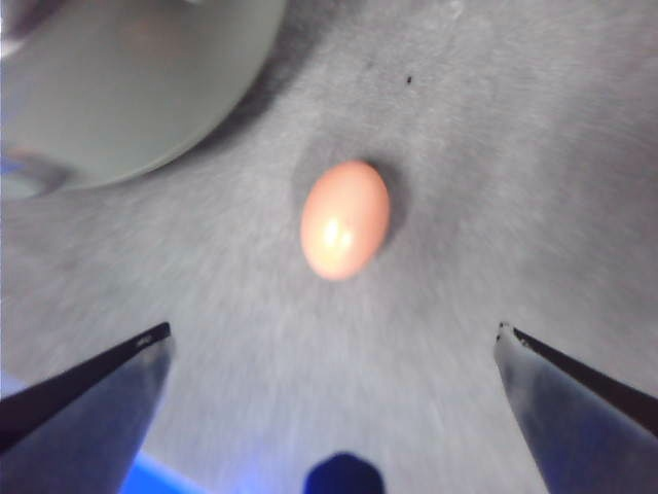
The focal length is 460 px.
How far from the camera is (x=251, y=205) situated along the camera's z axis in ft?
0.88

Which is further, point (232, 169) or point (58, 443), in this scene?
point (232, 169)

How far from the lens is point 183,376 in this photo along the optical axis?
9.6 centimetres

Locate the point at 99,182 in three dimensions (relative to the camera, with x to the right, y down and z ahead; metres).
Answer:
(-0.123, -0.032, 0.240)

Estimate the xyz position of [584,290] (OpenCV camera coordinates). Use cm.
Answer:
(12.4, 2.3, 23.4)

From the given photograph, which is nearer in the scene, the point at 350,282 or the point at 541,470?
the point at 541,470

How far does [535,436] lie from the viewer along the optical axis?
0.09m

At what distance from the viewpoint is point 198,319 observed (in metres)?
0.27

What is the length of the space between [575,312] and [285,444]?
0.17 metres

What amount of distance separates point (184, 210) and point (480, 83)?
0.18 m

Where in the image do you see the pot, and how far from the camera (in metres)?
[122, 82], 0.183 metres

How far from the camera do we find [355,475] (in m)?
0.25

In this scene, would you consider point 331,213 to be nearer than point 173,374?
No

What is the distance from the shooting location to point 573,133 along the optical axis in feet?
0.79

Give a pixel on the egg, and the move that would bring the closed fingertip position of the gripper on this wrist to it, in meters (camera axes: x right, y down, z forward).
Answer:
[345,219], offset (0.004, -0.038, 0.089)

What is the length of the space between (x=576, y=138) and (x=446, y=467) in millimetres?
182

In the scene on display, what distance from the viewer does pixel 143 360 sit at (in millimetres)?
91

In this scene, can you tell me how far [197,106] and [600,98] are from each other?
20.4 cm

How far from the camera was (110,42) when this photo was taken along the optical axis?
0.17 meters
